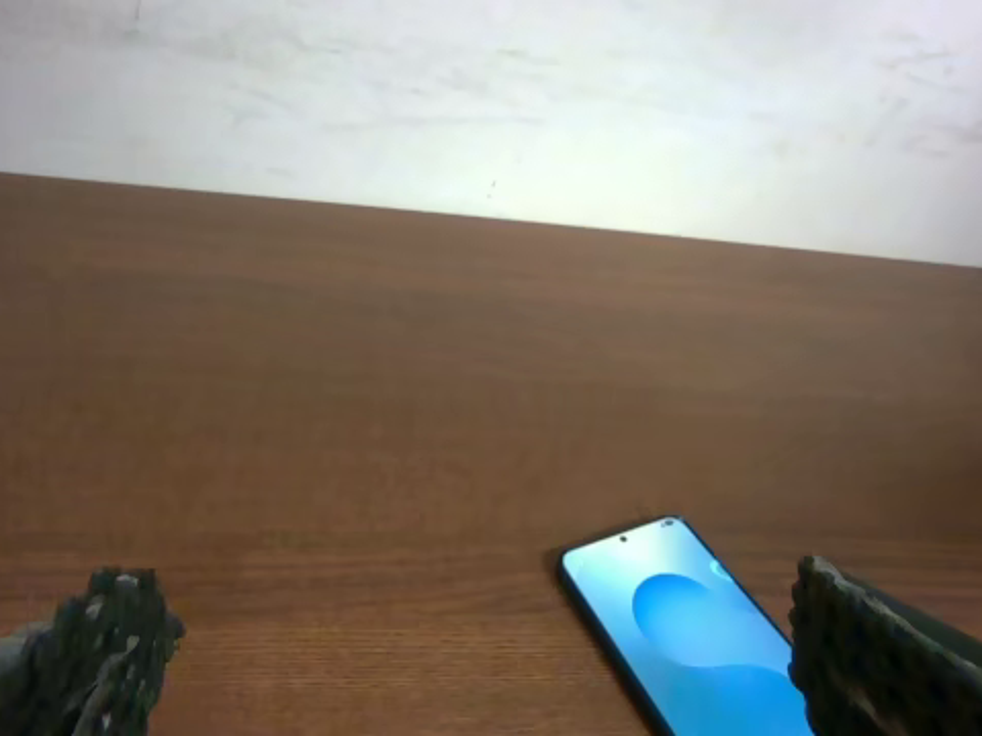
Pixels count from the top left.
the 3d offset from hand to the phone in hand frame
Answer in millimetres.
right: 89 millimeters, down: 155 millimeters, forward: 127 millimeters
